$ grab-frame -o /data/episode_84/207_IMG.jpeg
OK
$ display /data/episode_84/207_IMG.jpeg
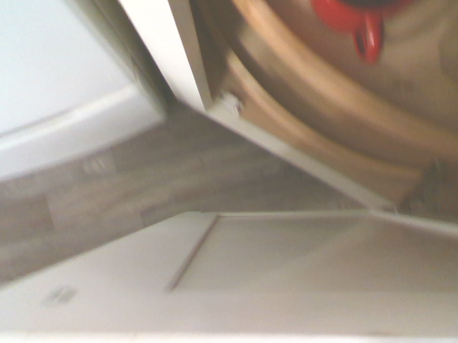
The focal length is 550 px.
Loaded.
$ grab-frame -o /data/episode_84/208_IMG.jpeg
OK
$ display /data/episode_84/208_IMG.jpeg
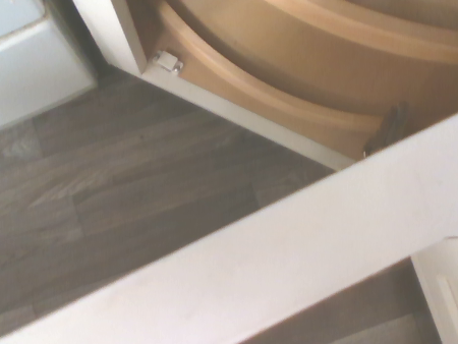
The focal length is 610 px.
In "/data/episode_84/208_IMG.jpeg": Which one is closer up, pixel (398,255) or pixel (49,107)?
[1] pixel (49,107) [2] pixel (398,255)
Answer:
[2] pixel (398,255)
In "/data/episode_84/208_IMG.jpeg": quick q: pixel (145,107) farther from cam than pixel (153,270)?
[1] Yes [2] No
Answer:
[1] Yes
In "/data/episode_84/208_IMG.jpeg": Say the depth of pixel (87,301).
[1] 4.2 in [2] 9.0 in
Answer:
[1] 4.2 in
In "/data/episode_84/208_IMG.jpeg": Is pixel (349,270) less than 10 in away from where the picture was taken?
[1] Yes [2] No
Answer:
[1] Yes
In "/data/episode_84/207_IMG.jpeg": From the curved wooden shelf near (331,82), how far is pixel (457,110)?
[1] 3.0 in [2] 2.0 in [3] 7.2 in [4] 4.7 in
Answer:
[4] 4.7 in
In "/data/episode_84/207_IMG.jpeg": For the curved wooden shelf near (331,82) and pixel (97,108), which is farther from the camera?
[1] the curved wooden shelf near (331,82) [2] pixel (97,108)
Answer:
[2] pixel (97,108)
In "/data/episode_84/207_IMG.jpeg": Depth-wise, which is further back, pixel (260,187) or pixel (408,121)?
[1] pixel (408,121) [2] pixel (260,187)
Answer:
[2] pixel (260,187)
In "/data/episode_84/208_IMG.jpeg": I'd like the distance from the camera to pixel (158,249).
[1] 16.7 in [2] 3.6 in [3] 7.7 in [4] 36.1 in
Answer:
[4] 36.1 in
